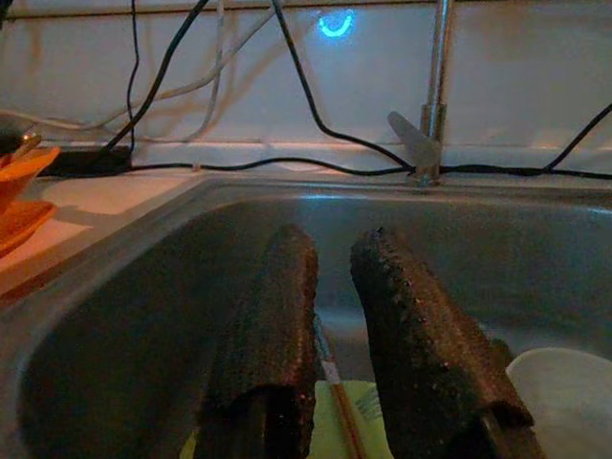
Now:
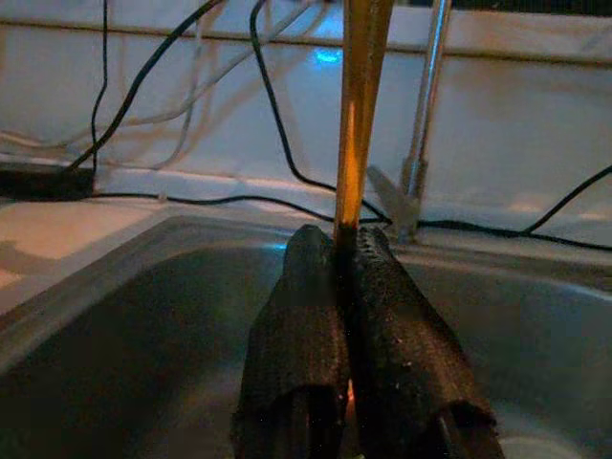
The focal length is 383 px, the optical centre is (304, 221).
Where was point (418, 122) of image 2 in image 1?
[434, 67]
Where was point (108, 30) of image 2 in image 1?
[136, 11]
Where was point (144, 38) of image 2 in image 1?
[169, 15]
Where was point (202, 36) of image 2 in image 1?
[223, 7]
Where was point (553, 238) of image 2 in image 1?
[574, 172]
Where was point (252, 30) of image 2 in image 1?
out of view
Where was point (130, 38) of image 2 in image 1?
[156, 17]
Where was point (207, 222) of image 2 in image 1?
[241, 182]
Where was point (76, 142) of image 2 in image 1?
[112, 122]
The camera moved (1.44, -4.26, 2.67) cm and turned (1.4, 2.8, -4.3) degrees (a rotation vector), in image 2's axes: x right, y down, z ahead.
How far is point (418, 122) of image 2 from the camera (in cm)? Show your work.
Same point in image 1: (434, 67)
Lens distortion: small
With the camera's turn undone = (434, 67) rotated by (-1.4, -2.8, 4.3) degrees = (423, 89)
Parallax in y = 89 − 122 = -33 px
Pixels from centre = 89 − 221 = -132 px
Depth = (focal length × move down − pixels from centre × move ahead) ÷ parallax = (383 × (-4.26) − (-132) × 2.67) ÷ (-33) = (-1631.58 − (-352.44)) ÷ (-33) = -1279.14 ÷ (-33) = 38.8 cm
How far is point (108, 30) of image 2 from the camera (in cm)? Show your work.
Same point in image 1: (136, 11)
Lens distortion: small
With the camera's turn undone = (136, 11) rotated by (-1.4, -2.8, 4.3) degrees = (132, 6)
Parallax in x = 132 − 108 = 24 px
Pixels from centre = 132 − 304 = -172 px
Depth = (focal length × move right − pixels from centre × move ahead) ÷ parallax = (383 × 1.44 − (-172) × 2.67) ÷ 24 = (551.52 − (-459.24)) ÷ 24 = 1010.76 ÷ 24 = 42.1 cm
